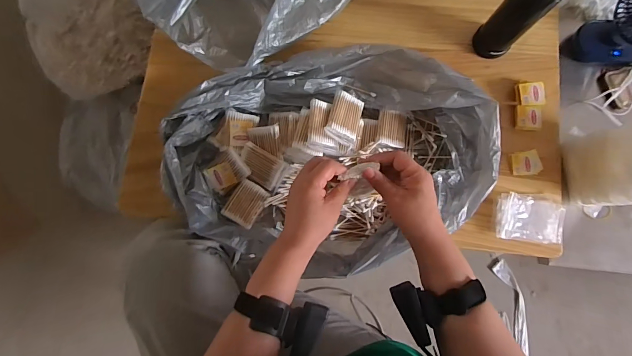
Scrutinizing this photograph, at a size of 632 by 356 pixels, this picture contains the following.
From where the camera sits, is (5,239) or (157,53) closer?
(157,53)

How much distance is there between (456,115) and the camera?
0.548 metres

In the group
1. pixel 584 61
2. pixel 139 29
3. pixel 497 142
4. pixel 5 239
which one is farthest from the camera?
pixel 5 239

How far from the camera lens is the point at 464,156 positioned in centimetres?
55.8

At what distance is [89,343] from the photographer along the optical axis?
3.818 ft

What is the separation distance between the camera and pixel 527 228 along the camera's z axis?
579 millimetres

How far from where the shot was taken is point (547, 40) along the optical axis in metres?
0.649

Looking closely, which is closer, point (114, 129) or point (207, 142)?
point (207, 142)

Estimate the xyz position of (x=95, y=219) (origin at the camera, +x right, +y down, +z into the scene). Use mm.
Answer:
(-713, 135, 1112)

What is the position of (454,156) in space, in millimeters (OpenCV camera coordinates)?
(228, -35, 559)

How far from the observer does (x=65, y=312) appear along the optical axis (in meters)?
1.136

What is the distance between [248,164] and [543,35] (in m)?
0.609

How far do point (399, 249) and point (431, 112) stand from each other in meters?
0.242

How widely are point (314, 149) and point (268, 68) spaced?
0.552ft

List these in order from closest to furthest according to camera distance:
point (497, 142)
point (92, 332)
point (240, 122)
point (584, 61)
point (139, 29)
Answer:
point (497, 142) → point (240, 122) → point (584, 61) → point (139, 29) → point (92, 332)

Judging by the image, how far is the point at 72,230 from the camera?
1.099 metres

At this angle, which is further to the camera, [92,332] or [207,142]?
[92,332]

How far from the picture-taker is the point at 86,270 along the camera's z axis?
3.798ft

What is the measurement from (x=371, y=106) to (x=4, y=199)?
1.103 m

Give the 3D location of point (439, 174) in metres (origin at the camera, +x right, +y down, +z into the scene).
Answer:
(0.203, -0.006, 0.554)

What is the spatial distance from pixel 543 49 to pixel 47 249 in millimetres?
1450

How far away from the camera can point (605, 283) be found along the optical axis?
1.031 metres

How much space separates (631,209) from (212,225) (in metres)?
0.778
